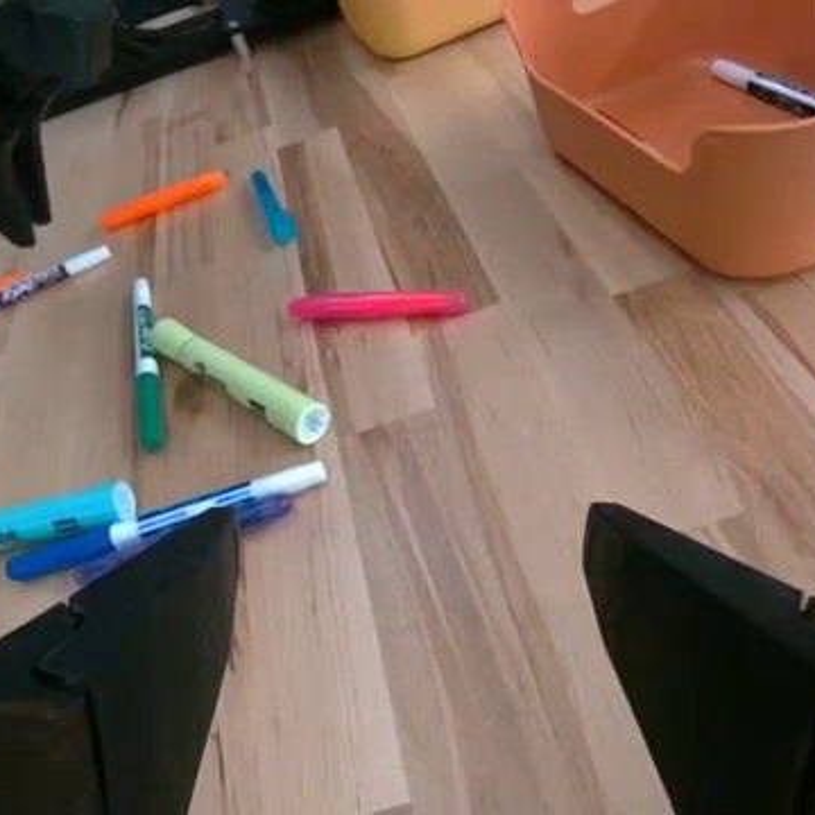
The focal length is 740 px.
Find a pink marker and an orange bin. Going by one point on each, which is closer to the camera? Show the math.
Pink marker: at (349, 306), depth ≈ 35.4 cm
Orange bin: at (768, 189), depth ≈ 25.8 cm
Comparison: 25.8 < 35.4
Closer: orange bin
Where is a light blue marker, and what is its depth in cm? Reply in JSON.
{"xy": [62, 517], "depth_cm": 30.5}
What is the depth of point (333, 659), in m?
0.244
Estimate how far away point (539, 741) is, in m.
0.210
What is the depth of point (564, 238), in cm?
35.7
